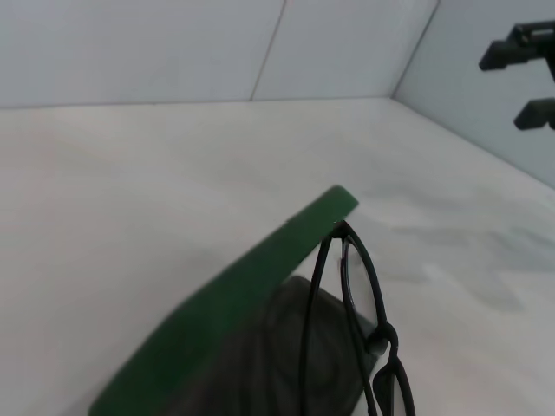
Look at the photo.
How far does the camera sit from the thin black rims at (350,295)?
34.7 centimeters from the camera.
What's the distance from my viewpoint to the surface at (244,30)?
52.3 centimeters.
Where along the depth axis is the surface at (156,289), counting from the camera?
The camera is 28.3 centimeters from the surface at (156,289).
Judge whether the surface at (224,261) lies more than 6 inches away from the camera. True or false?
true
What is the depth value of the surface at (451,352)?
Looks like 33.5 centimeters.
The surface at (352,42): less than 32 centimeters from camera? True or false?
false
